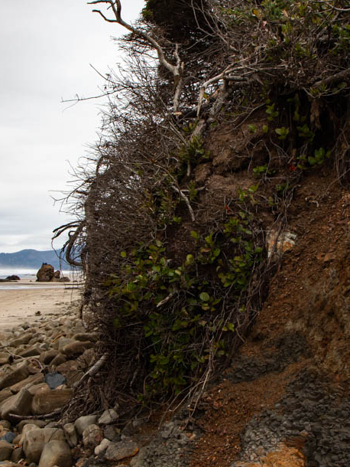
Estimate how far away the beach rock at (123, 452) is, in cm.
297.3
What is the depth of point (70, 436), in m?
3.500
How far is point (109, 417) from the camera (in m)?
3.473
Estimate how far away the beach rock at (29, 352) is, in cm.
571.9
